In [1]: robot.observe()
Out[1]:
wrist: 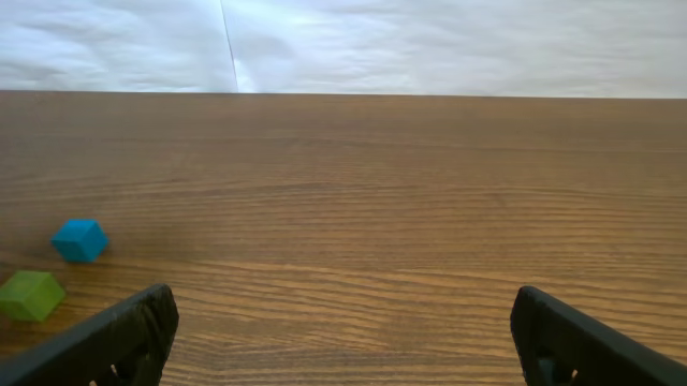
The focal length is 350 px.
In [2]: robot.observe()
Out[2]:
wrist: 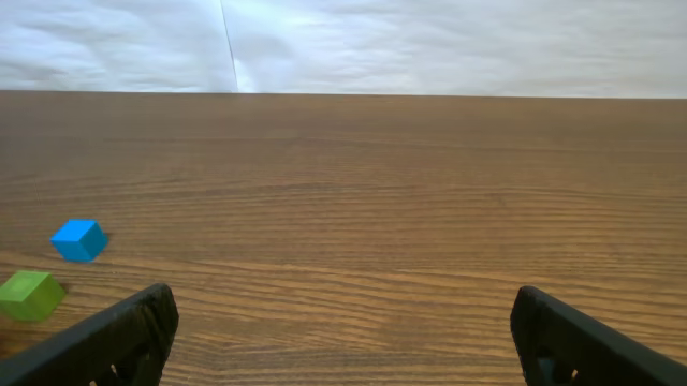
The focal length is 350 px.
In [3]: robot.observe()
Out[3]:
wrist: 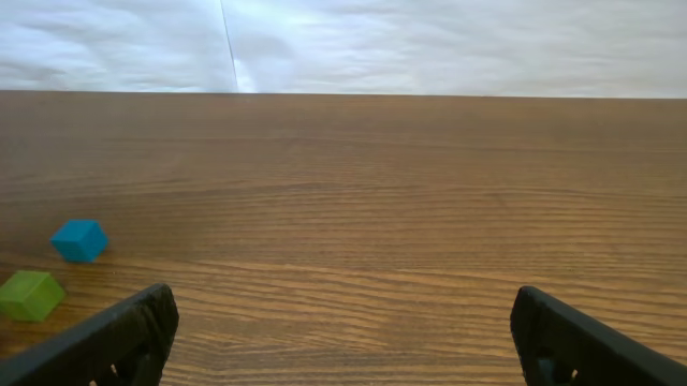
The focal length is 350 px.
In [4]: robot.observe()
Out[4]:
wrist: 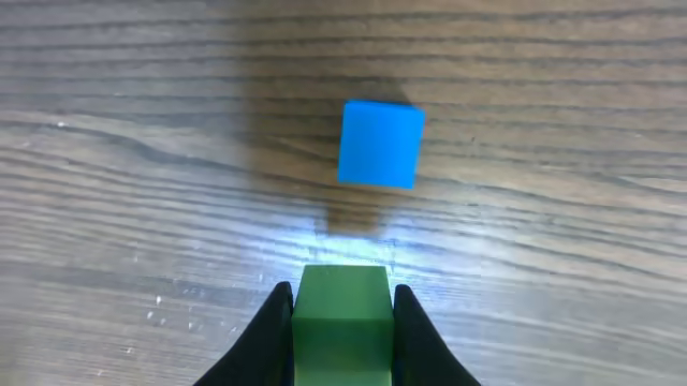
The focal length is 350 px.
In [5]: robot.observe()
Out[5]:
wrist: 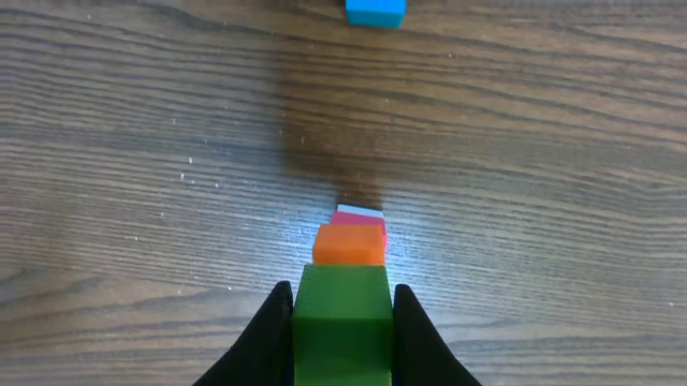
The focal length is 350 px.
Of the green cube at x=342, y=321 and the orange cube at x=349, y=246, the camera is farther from the orange cube.
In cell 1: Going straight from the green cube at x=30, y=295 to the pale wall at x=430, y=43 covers 55.4 centimetres.
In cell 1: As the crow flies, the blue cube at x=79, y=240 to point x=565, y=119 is 61.4 centimetres.
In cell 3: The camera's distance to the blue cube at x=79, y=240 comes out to 29.9 centimetres.
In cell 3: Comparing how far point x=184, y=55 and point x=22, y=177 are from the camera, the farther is point x=184, y=55.
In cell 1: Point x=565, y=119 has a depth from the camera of 51.5 centimetres.
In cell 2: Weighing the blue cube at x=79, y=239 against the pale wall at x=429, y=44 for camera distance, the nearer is the blue cube.
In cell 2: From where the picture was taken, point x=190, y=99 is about 59.9 centimetres away.
